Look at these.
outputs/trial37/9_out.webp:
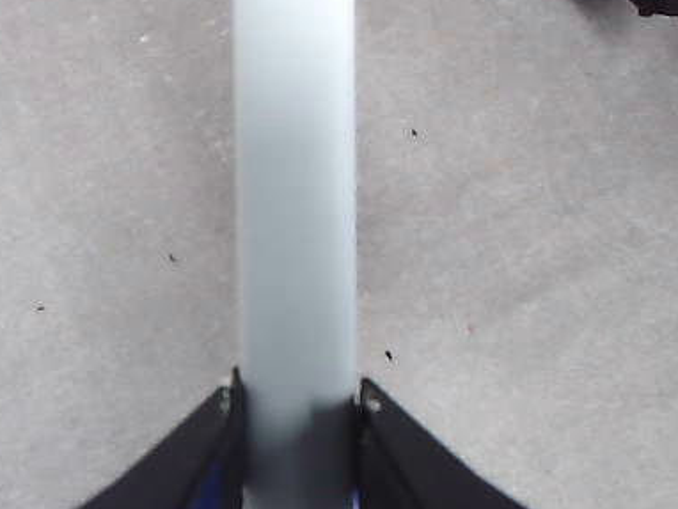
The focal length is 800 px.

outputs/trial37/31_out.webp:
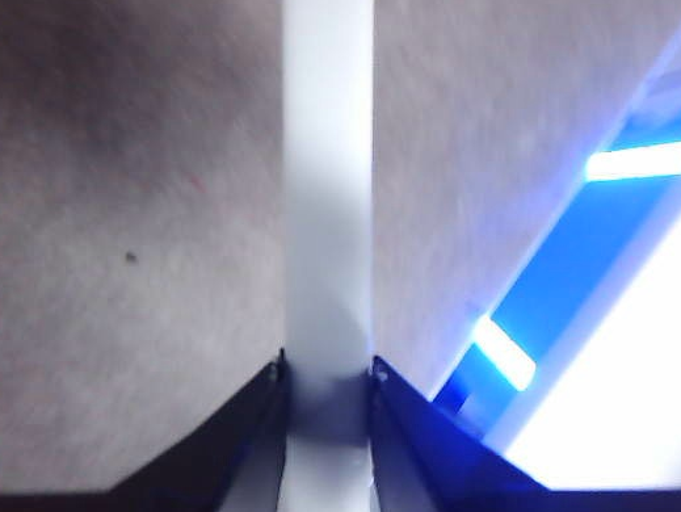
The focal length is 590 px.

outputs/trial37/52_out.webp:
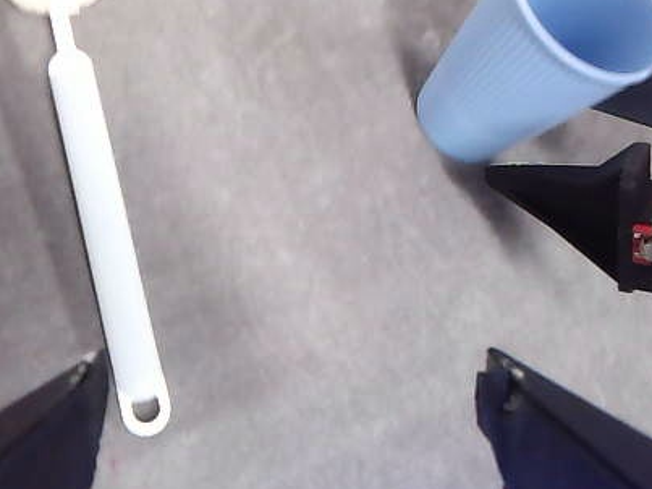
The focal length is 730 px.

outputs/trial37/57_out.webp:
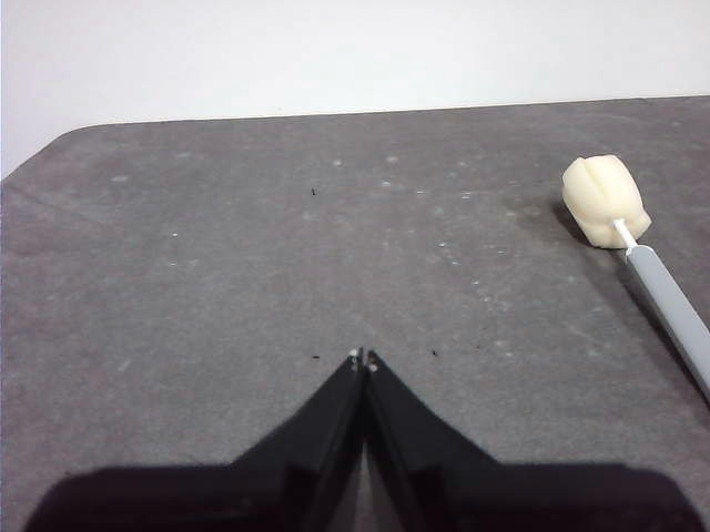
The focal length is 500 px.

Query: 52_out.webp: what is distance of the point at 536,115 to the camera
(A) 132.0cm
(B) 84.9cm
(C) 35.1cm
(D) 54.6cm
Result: C
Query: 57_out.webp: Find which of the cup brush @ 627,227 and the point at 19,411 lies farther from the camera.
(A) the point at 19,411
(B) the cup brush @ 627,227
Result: B
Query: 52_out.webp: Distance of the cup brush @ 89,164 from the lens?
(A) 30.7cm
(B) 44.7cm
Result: A
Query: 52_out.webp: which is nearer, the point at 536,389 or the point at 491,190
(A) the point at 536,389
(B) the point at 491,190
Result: A
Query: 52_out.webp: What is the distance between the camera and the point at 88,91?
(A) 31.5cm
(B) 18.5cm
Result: A
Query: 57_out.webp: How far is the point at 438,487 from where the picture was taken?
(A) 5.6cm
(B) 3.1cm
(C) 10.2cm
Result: A
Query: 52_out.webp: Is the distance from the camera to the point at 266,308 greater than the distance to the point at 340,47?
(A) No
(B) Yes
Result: A
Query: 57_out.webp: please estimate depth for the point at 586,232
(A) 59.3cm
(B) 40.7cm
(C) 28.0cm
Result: B
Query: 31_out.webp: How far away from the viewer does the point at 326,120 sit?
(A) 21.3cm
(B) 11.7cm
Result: B
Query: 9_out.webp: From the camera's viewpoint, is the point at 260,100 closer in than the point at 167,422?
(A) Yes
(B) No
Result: A
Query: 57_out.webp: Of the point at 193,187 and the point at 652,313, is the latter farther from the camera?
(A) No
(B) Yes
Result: A
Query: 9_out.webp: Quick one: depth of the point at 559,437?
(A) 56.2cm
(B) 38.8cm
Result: B
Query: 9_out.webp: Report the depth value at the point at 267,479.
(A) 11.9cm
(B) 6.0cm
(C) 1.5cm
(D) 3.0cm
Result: A
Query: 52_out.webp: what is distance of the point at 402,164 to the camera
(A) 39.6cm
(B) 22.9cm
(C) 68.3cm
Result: A
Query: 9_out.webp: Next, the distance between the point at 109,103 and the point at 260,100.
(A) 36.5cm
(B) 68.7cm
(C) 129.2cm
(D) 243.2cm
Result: A
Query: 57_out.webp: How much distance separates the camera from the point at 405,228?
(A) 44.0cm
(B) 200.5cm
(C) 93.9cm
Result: A
